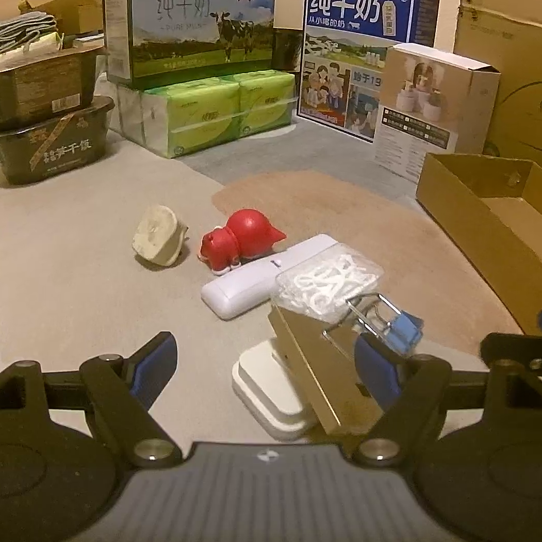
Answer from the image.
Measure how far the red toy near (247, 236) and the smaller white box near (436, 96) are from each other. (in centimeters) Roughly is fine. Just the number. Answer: 31
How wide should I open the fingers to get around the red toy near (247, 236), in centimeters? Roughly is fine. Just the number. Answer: 4
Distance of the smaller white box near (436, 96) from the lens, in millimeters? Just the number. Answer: 432
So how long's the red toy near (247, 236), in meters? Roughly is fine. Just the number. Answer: 0.07
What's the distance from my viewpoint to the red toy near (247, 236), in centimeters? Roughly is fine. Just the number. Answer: 33
